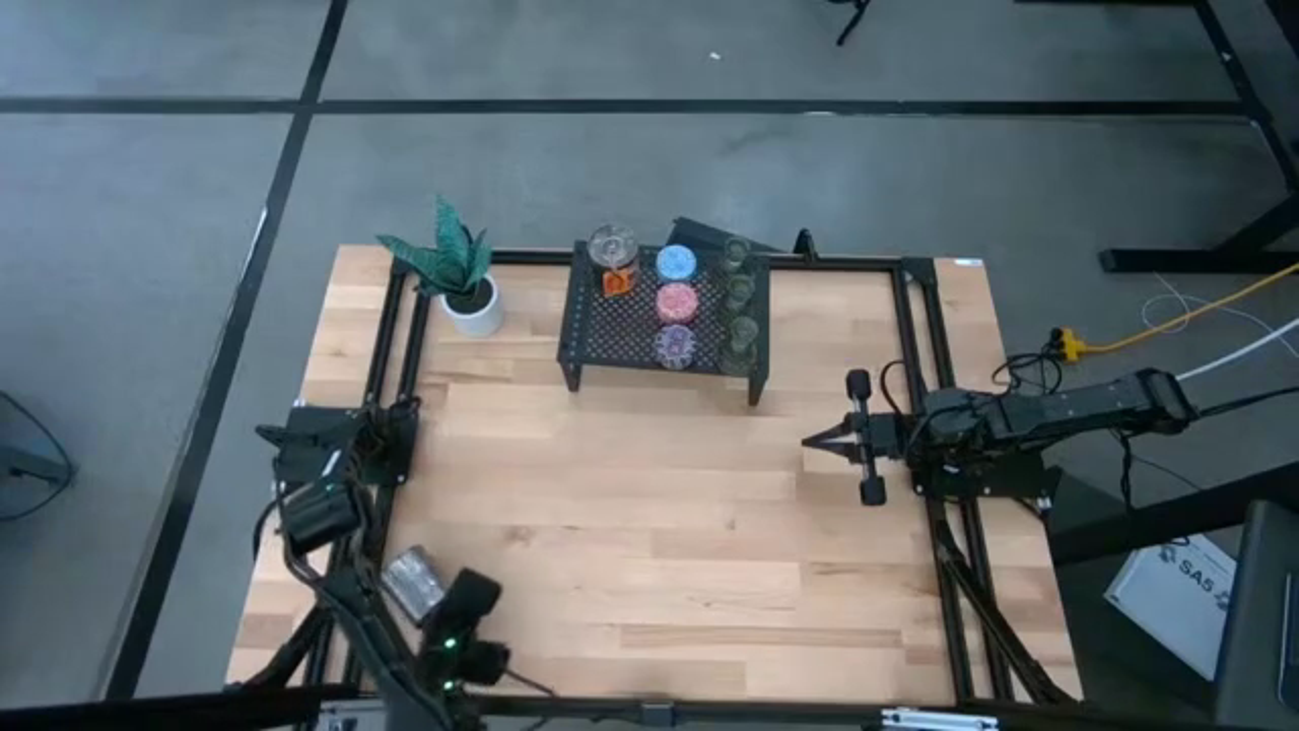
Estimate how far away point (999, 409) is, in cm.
85.7
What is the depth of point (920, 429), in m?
0.87
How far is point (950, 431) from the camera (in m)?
0.80
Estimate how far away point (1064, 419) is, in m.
0.84
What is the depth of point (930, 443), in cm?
86.7
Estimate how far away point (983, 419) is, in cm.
84.1
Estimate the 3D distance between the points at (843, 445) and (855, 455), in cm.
2.4
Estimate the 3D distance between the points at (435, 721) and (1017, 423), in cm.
78.6
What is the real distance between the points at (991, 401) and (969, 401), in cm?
8.8
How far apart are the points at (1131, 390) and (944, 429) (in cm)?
26.9
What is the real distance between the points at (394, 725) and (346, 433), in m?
0.39
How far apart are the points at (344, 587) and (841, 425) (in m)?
0.64
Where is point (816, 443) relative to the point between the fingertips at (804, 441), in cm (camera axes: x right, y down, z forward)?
1.4, 0.1, -1.2
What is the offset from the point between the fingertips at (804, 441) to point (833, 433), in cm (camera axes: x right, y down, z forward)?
3.6, -1.3, -1.8
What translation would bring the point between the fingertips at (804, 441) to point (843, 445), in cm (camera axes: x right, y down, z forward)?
4.7, 0.2, -2.7
